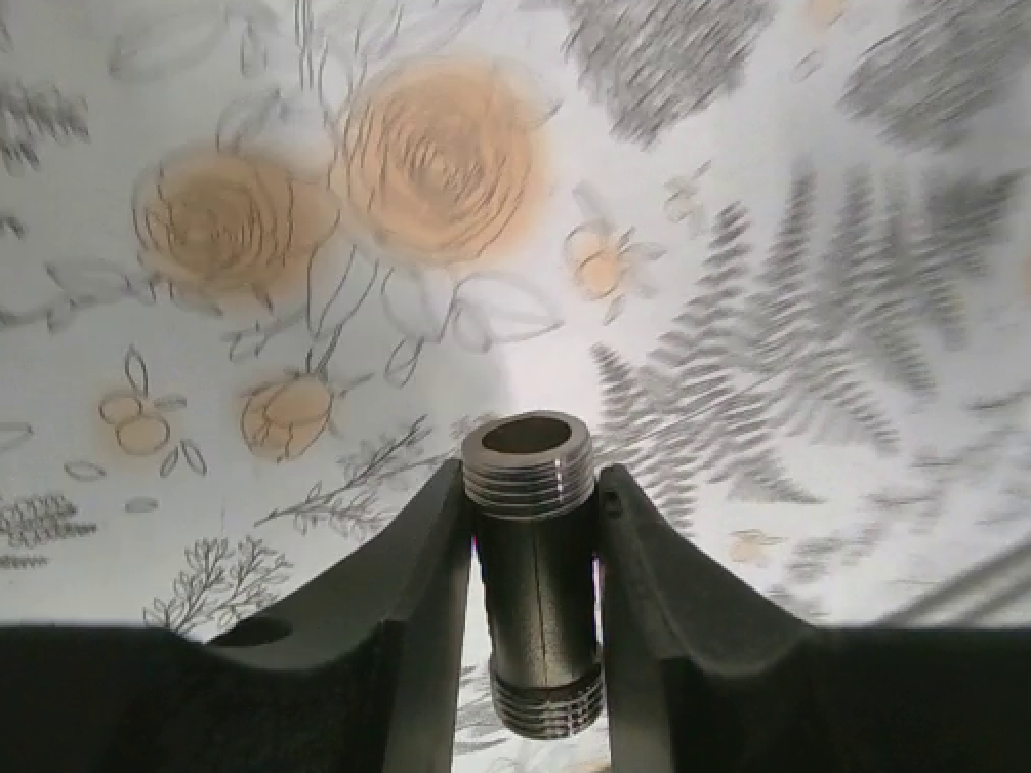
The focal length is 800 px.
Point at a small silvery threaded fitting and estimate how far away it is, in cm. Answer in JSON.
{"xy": [531, 478], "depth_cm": 11.6}
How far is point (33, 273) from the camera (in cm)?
13.1
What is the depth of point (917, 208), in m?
0.211
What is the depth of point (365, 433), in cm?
16.6
